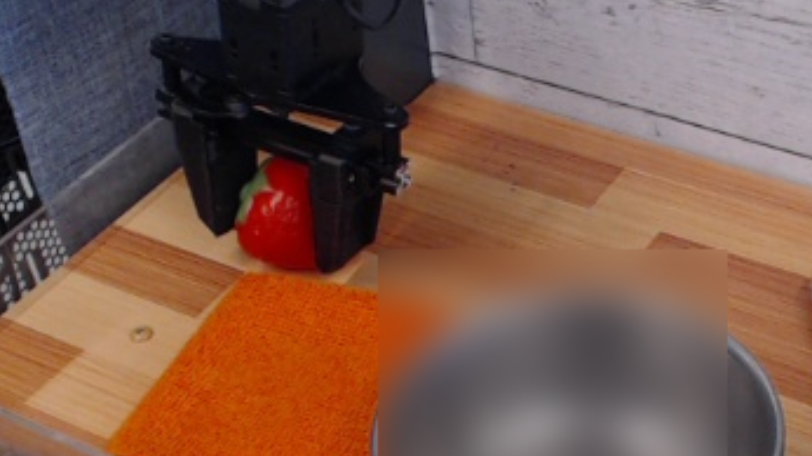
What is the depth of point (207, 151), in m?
0.513
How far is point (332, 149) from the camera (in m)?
0.489
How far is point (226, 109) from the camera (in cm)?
51.1
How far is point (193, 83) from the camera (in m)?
0.509
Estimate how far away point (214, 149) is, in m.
0.517
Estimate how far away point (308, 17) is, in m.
0.475
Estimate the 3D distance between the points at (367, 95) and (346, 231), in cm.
4.8
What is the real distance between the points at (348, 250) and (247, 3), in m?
0.092
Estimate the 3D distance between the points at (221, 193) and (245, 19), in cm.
8.0
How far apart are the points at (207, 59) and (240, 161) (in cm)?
4.5
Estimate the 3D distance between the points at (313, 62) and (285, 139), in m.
0.031
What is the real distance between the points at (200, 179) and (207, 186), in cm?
0.3
